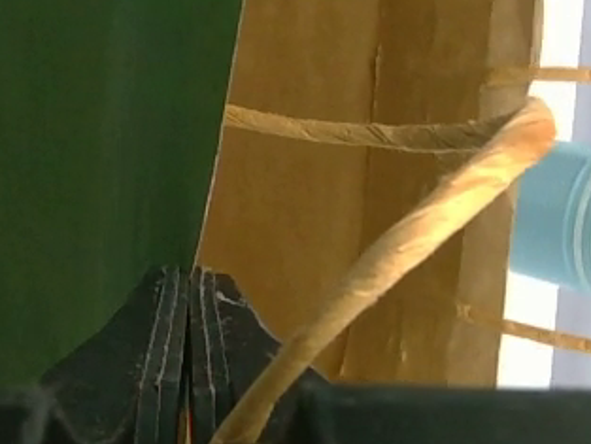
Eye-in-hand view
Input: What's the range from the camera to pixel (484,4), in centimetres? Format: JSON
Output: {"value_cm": 20.9}
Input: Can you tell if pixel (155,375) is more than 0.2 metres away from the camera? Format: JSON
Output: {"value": false}
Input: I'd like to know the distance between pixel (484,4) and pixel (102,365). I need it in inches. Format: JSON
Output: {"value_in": 6.5}
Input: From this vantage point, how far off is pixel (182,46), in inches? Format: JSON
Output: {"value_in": 5.0}
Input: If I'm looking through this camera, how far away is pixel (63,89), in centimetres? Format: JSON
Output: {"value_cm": 15.4}
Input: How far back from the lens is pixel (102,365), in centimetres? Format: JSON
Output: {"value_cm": 8.3}
